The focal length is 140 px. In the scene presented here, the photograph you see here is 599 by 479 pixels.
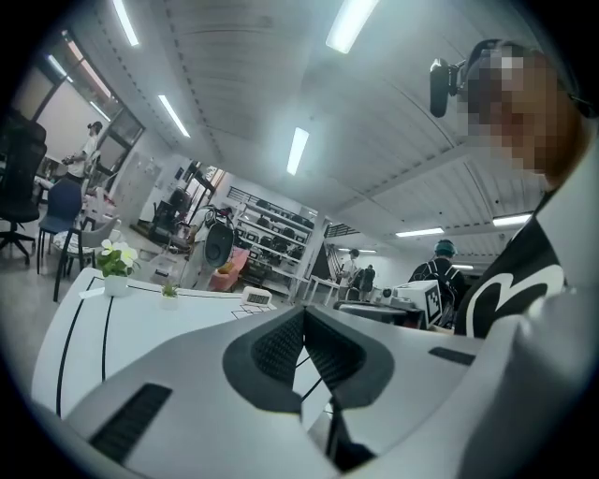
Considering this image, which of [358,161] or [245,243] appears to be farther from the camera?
[245,243]

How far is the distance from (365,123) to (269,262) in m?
3.402

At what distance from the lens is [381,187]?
238.3 centimetres

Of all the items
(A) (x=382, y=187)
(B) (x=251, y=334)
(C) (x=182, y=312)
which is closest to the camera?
(B) (x=251, y=334)

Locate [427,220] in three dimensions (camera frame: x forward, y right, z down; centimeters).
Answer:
(257.7, 284.7, -41.4)

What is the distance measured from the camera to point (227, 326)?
69 mm

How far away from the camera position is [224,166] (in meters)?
3.638

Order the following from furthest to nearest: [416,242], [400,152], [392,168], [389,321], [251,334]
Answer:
[416,242] > [392,168] > [400,152] > [389,321] > [251,334]

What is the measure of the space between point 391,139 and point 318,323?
2284mm

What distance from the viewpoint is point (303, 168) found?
9.230 ft

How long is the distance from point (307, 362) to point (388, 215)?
137.25 inches

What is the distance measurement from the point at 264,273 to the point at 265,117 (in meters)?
2.993

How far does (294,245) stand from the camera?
12.351ft

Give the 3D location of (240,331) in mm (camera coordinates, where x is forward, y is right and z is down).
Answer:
(65, -33, 51)

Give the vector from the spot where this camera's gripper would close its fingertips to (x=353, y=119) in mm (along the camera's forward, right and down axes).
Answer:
(1326, 654, -1587)

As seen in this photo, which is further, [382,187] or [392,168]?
[382,187]

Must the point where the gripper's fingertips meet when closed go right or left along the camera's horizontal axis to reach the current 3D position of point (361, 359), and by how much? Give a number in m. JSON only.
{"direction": "right", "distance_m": 0.020}

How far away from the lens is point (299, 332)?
9.6cm

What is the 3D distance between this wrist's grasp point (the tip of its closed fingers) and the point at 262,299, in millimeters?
625

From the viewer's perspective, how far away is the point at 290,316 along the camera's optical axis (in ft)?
0.298

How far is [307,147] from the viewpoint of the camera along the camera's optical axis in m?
2.215

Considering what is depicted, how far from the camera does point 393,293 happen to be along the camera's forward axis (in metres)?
0.221

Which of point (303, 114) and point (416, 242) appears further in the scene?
point (416, 242)

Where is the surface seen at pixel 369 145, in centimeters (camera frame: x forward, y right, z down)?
(172.2, 98.0, -135.4)

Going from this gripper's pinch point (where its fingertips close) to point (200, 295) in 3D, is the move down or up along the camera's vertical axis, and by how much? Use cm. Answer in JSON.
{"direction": "down", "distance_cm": 18.2}

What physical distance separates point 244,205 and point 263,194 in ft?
3.269

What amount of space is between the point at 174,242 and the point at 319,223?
151.52 inches
